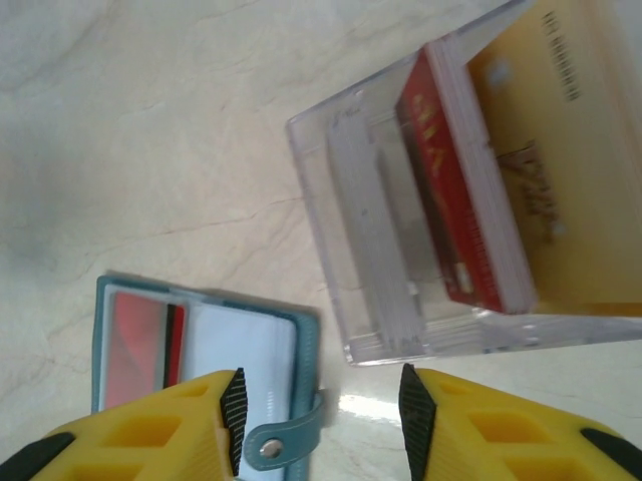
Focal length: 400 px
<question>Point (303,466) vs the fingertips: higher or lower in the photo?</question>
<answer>Lower.</answer>
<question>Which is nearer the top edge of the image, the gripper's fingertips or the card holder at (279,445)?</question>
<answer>The gripper's fingertips.</answer>
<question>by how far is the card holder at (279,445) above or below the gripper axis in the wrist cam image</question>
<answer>3.5 in down.</answer>
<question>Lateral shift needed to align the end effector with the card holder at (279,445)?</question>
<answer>0.7 in left.</answer>
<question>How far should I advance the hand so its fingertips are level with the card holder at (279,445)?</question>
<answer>2.0 in.</answer>
